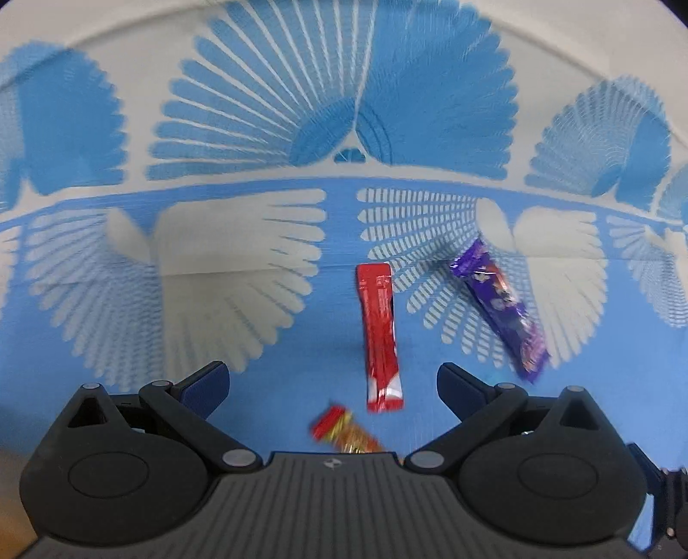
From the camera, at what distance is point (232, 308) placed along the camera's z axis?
210 mm

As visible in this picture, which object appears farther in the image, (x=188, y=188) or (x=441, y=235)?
(x=441, y=235)

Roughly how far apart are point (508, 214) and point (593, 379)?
0.165 metres

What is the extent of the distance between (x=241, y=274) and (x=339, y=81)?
14.2 cm

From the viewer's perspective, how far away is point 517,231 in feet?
0.783

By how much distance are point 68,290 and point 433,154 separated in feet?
0.960

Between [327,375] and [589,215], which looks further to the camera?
[589,215]

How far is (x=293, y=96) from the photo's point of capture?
166mm

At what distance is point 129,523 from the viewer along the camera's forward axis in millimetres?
33

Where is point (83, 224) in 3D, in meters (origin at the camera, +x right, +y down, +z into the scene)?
(-0.195, -0.048, 0.187)

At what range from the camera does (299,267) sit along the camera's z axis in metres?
0.219

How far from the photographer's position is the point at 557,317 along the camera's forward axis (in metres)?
0.221

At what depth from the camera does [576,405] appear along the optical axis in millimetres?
75

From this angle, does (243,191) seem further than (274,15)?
Yes

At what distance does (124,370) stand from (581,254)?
1.327 feet

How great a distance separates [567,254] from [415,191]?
6.47 inches

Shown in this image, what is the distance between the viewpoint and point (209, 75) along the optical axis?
15.2cm

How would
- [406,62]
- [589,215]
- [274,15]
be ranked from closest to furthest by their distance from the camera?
[274,15]
[406,62]
[589,215]

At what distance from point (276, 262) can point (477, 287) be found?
5.51 inches

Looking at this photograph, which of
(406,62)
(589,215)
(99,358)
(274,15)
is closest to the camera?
(274,15)

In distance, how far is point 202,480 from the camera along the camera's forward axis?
0.049 m

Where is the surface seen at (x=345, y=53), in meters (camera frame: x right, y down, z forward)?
(0.005, -0.136, 0.151)

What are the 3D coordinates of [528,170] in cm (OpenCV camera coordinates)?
(15.7, -9.4, 21.4)
